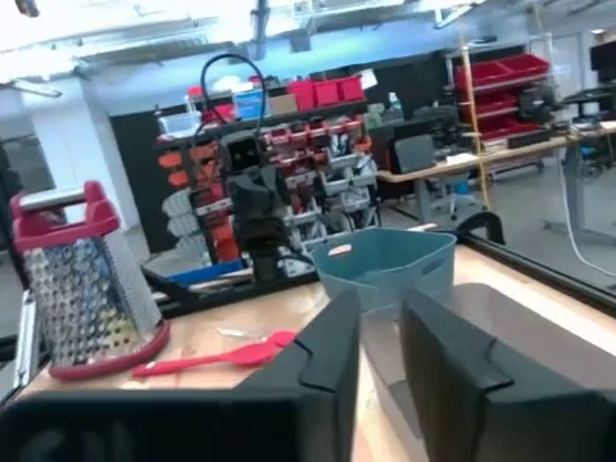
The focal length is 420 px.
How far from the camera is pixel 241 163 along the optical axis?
0.60 m

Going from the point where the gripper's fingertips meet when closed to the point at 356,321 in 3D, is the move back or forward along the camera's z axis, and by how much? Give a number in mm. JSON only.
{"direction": "back", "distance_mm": 24}

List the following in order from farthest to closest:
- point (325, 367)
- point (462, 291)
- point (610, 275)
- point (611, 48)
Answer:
point (611, 48) > point (610, 275) > point (462, 291) > point (325, 367)

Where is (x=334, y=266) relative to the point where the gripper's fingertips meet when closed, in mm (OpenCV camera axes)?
(24, 36, 545)

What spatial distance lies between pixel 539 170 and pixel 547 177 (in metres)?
0.48

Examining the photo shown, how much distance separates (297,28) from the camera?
4804mm

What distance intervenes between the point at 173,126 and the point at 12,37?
8.965 ft

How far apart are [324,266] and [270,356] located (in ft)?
0.60

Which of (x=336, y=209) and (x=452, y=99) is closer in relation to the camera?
(x=336, y=209)

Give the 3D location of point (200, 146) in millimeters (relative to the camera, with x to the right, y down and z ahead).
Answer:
(-700, -553, 2807)

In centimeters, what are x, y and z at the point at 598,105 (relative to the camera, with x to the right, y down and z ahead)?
(311.6, -134.3, 423.2)

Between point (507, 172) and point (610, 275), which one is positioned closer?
point (610, 275)

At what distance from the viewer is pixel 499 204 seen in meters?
3.96

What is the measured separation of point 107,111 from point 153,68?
2.325 ft

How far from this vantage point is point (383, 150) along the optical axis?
240.3 cm

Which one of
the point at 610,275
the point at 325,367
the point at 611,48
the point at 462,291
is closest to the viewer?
the point at 325,367

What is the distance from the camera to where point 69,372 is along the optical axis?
575 mm

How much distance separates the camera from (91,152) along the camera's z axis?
4.88m

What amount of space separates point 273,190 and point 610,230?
318.0 cm

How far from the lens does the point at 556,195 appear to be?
3827mm

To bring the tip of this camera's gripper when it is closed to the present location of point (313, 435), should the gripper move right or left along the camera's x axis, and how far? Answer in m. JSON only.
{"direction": "left", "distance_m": 0.018}

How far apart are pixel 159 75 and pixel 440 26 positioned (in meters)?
3.29

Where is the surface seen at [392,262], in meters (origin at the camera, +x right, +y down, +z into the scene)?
(0.130, 0.049, 0.636)

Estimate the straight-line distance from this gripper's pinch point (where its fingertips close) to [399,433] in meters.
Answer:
0.28

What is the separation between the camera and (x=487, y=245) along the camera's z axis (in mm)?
690

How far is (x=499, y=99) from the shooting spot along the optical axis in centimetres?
461.2

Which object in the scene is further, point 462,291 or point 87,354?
point 87,354
